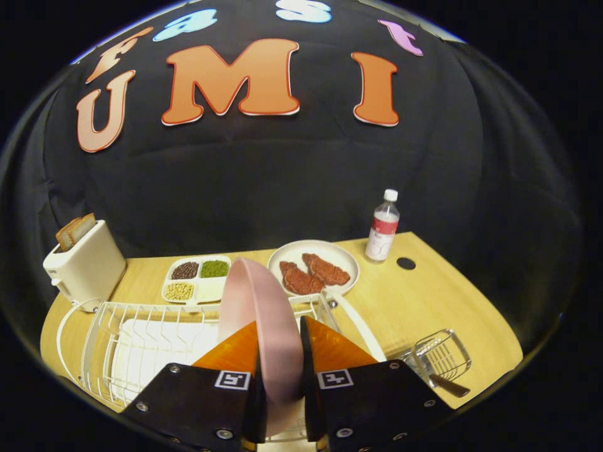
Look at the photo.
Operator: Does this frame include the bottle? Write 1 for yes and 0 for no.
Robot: 1
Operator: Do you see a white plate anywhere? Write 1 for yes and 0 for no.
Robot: 1
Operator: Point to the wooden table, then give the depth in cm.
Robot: 414,301, 34.4 centimetres
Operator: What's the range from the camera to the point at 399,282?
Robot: 40.0 centimetres.
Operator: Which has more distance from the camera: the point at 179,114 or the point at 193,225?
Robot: The point at 193,225.
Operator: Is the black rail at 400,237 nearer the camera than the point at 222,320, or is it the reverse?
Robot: No black rail visible.
